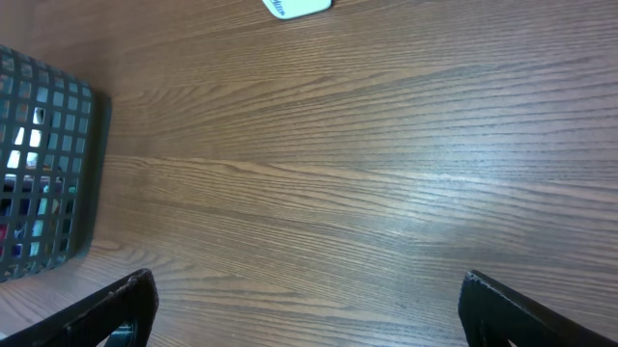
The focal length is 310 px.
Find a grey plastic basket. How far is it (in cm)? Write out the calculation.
Position in the image: (54, 114)
Edges: (55, 68), (55, 266)
Apparent size = 266 - 68 = 198 px
True size: about 34.3 cm
Depth = focal length * true size / apparent size = 310 * 34.3 / 198 = 53.7 cm
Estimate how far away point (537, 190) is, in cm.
29.9
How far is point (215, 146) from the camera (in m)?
0.485
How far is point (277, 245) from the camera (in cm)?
42.0
